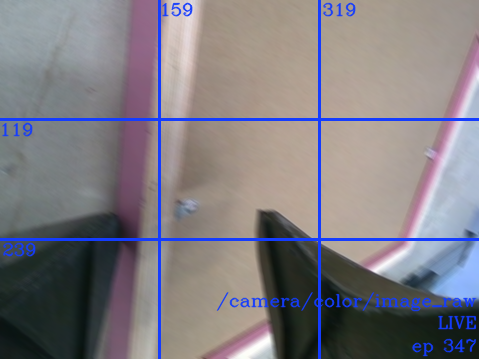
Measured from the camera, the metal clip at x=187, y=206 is 17 centimetres away.
